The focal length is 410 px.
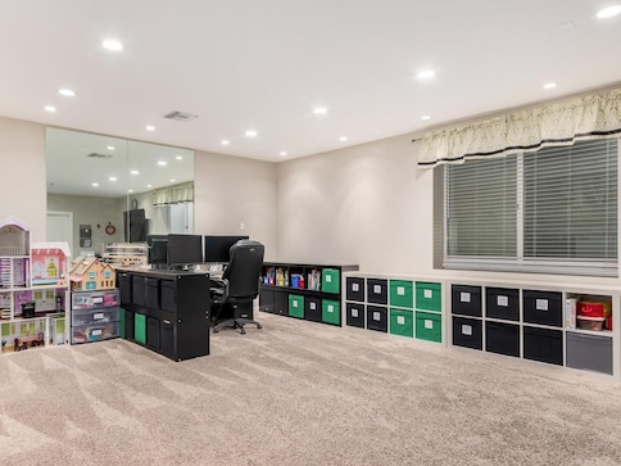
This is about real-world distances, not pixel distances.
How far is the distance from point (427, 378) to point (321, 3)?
3057mm

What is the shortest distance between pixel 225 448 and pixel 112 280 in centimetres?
343

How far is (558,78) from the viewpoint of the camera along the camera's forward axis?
3.86m

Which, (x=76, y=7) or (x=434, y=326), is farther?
(x=434, y=326)

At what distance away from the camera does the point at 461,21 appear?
9.25ft

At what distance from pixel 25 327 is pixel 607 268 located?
244 inches

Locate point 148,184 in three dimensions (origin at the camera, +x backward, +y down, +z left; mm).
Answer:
(-5791, -711, 2383)

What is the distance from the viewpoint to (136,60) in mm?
3197

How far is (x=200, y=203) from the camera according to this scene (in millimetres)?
6326

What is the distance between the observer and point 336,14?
2.69m

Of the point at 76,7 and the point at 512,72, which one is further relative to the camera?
the point at 512,72

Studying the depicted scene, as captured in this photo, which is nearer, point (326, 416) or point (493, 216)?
point (326, 416)

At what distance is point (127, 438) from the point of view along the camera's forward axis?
235 centimetres

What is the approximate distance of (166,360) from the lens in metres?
3.99

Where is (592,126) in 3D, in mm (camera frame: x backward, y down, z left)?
(-4090, -991, -2617)

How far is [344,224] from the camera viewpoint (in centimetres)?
638

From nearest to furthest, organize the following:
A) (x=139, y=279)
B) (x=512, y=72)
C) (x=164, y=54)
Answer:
(x=164, y=54), (x=512, y=72), (x=139, y=279)

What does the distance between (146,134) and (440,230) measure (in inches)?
161

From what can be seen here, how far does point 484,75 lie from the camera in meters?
3.73

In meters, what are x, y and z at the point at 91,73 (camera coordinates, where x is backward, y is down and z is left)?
(-3.39, -1.37, 1.88)

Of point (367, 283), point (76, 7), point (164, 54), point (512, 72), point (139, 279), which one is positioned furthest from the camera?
point (367, 283)

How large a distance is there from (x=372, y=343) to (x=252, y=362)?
1600mm

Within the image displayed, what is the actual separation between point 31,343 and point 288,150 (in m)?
4.40
